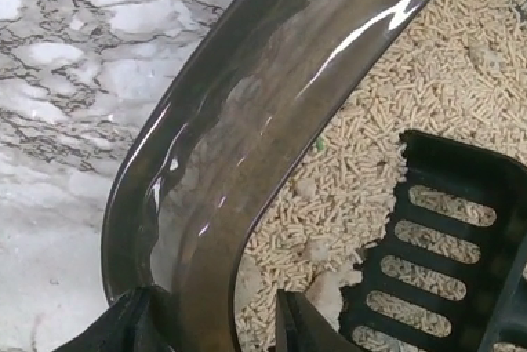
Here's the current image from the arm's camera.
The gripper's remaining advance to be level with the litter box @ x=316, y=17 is 2.7 cm.
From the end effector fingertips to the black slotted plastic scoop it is 10.5 cm.
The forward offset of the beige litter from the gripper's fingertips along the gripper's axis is 11.9 cm.
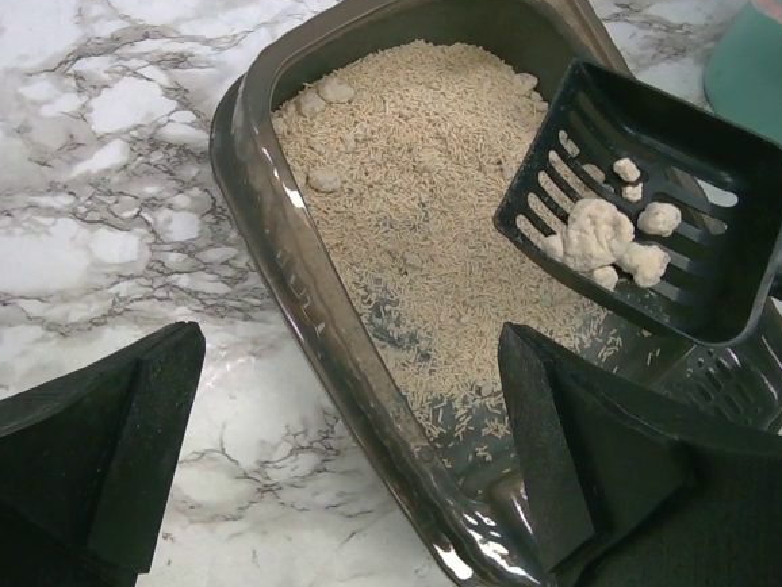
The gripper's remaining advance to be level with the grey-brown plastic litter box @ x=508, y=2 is 26.4 cm.
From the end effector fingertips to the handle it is 19.6 cm.
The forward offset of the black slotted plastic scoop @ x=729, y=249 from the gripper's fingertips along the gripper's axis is 7.4 cm.
